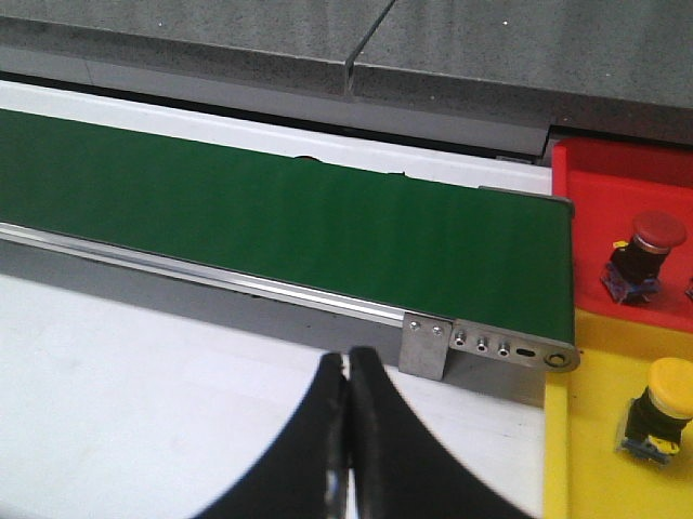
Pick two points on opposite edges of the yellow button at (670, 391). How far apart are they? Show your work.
Real size ≈ 3.4 cm
Edge pixels: (670, 358), (670, 415)
Size in pixels = 415 − 358 = 57 px
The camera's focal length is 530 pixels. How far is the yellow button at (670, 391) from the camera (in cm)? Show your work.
Depth = focal length × real size ÷ size in pixels = 530 × 3.4 ÷ 57 = 31.6 cm
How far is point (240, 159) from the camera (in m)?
0.491
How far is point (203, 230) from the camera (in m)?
0.422
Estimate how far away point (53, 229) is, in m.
0.423
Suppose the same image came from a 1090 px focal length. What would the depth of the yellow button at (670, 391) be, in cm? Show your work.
Depth = focal length × real size ÷ size in pixels = 1090 × 3.4 ÷ 57 = 65.0 cm
